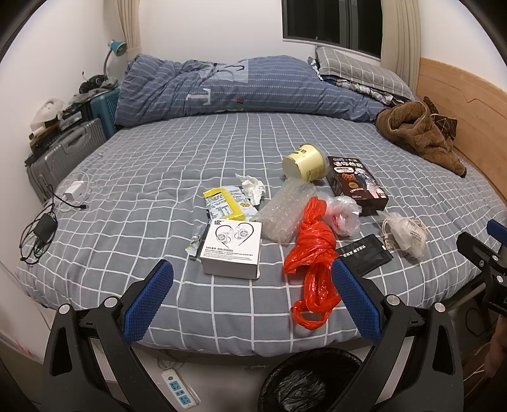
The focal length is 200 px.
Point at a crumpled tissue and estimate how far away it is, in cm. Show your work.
Pixel: (252, 187)
Edge pixels: (243, 192), (260, 180)
Apparent size = √((260 − 243)² + (192 − 180)²) = 21 px
True size ≈ 4.0 cm
Depth = focal length × true size / apparent size = 200 × 4.0 / 21 = 38.1 cm
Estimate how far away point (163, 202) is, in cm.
36.4
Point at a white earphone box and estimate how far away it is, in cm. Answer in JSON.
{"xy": [233, 249], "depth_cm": 23.5}
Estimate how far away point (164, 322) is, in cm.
20.9
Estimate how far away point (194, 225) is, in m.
0.311
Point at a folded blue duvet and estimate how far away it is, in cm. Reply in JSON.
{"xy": [241, 86], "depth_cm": 79.3}
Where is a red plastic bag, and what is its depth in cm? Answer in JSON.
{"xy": [312, 254], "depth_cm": 22.6}
